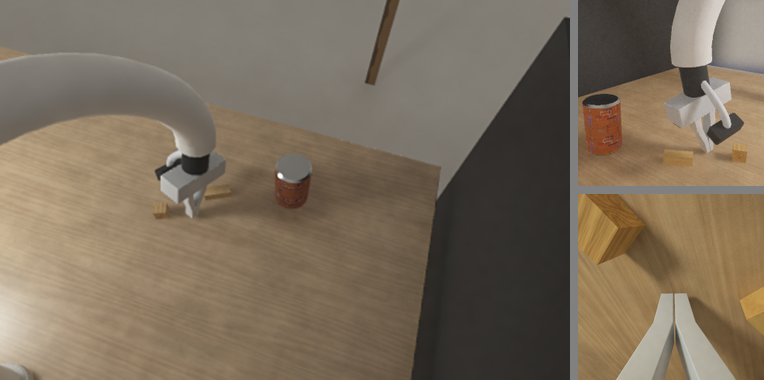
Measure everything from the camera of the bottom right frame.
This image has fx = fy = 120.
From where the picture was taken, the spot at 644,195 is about 7 cm away.
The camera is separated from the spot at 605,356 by 18 cm.
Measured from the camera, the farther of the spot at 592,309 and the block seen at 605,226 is the spot at 592,309.
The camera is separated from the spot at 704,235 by 7 cm.
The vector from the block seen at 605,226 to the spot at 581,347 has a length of 22 cm.
